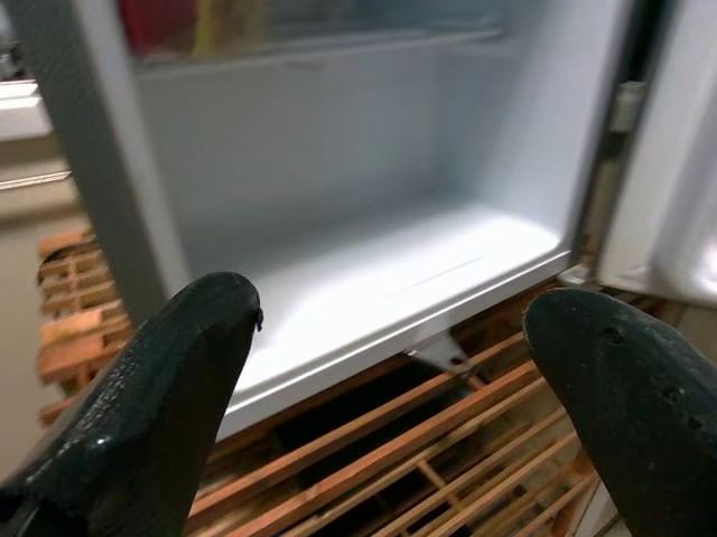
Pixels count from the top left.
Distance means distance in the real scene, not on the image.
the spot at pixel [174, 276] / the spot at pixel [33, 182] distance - 41.2 cm
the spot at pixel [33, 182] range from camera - 53.6 cm
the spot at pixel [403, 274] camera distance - 42.7 cm
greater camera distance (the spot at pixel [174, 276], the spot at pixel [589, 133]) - the spot at pixel [589, 133]
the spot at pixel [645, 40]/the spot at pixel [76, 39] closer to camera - the spot at pixel [76, 39]
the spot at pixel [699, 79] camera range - 31.8 cm
